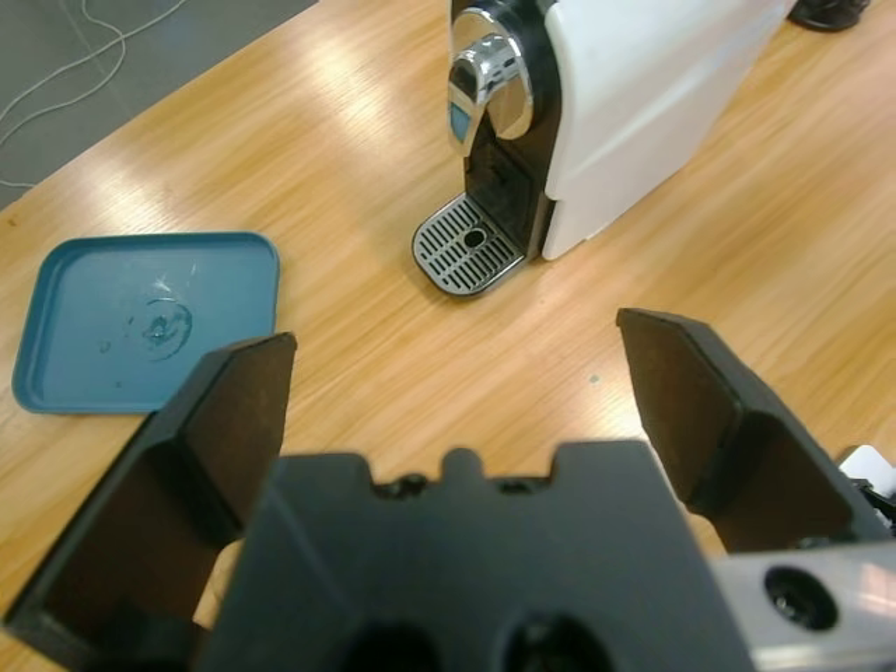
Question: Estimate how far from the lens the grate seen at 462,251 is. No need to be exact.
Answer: 36 centimeters.

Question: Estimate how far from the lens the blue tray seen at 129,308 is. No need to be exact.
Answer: 39 centimeters.

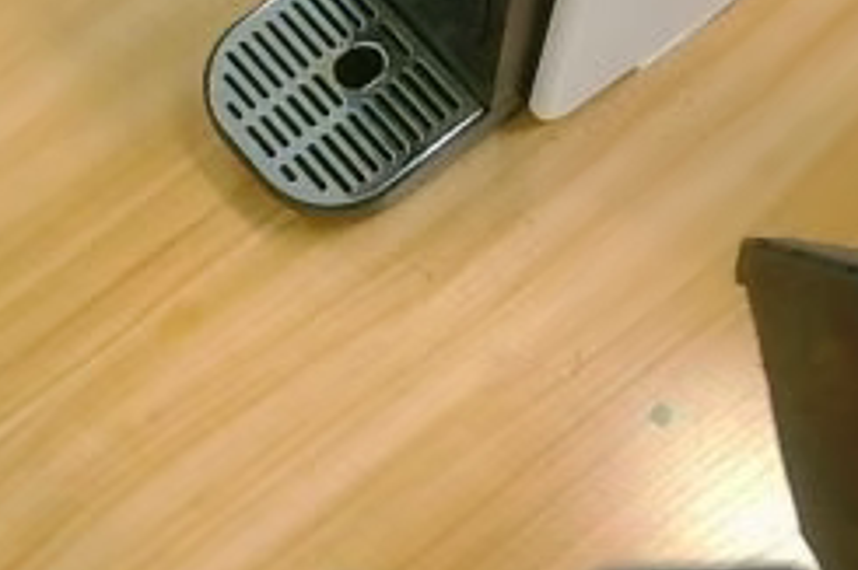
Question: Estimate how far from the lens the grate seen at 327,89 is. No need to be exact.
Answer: 36 centimeters.

